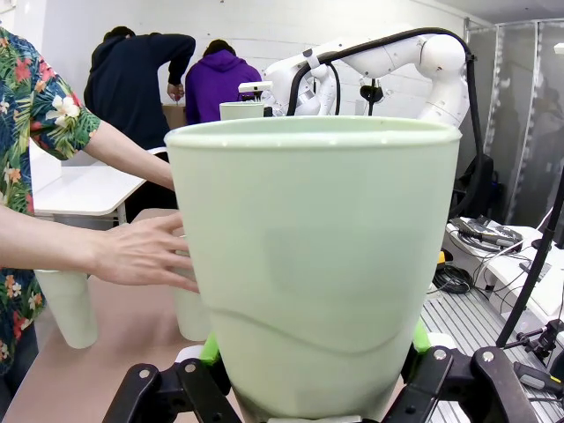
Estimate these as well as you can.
1. Let me know the depth of pixel column 249, row 22. [meters] Tell me briefly.
About 2.94 metres.
2. what is distance of pixel column 312, row 299 to the camera
[meters] Tell me briefly.
0.07 metres.
3. How far away from the viewer does pixel column 367, row 272 sit in meters? Tell me briefly.
Somewhere near 0.07 metres.
4. What's the depth of pixel column 506, row 223 in this frame in meters? Tell me briefly.
Maybe 2.76 metres.
5. what's the gap in depth from pixel column 542, row 144 to pixel column 156, row 21
[meters] Answer in a sentence.
Pixel column 156, row 21 is 0.49 metres farther back.
